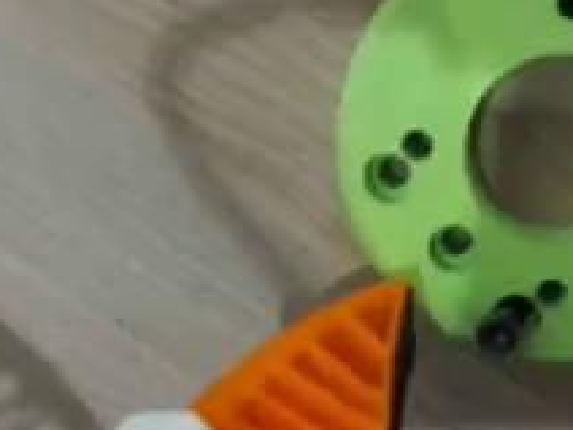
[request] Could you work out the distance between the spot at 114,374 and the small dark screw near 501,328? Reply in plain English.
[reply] The small dark screw near 501,328 lies at a distance from the spot at 114,374 of about 9.1 cm.
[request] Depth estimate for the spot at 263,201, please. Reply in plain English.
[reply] Measured from the camera, the spot at 263,201 is 22.3 cm away.
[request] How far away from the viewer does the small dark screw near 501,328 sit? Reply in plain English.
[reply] The distance from the camera to the small dark screw near 501,328 is 20.3 cm.
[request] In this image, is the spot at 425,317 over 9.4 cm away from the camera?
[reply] yes
